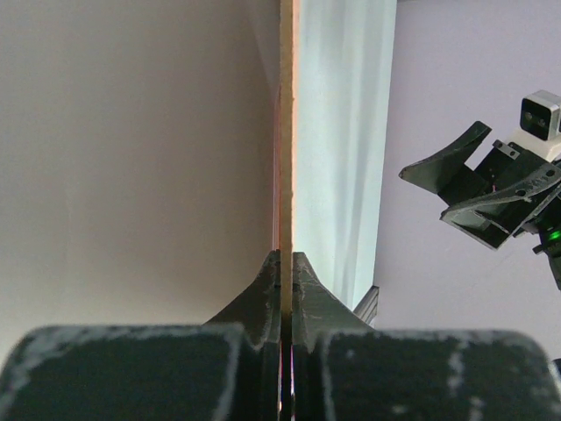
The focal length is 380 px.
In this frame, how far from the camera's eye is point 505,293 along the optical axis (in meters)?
0.869

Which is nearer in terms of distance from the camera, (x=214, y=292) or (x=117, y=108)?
(x=117, y=108)

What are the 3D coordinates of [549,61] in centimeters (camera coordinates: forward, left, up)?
(75.2, -55.4, 30.7)

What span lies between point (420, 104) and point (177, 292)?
0.784 metres

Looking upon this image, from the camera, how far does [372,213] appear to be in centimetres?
85.0

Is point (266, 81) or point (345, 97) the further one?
point (345, 97)

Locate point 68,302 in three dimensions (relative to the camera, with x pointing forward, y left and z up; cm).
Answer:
(20.7, 11.4, -5.0)

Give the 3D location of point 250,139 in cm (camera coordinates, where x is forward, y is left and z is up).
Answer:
(35.0, 2.8, 6.6)

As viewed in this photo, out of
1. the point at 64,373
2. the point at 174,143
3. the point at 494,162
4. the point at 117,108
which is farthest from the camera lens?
the point at 494,162

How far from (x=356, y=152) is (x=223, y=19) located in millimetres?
417

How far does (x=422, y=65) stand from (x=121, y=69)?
0.810m

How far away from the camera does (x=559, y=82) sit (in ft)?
2.461

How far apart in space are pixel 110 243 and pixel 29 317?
2.19 inches

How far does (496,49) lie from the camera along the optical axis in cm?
79.0

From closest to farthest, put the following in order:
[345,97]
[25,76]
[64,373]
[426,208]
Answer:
[64,373], [25,76], [345,97], [426,208]

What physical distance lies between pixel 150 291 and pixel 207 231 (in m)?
0.069

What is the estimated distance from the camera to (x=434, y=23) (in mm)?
834

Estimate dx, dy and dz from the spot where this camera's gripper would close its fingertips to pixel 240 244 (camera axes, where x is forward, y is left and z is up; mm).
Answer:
(209, 41, -13)

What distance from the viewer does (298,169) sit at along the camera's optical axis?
0.457 metres

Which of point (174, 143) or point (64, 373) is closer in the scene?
point (64, 373)

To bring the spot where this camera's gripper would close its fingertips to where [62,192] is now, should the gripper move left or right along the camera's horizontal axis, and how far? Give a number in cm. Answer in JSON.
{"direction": "left", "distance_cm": 11.5}

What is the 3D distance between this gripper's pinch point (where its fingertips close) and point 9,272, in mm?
133

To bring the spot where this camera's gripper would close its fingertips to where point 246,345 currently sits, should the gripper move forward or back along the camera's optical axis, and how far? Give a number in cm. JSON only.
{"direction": "back", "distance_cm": 11.0}

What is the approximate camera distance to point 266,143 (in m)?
0.378

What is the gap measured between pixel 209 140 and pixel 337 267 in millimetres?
411

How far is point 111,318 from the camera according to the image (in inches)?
9.19

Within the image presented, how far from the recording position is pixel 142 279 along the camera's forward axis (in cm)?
25.2
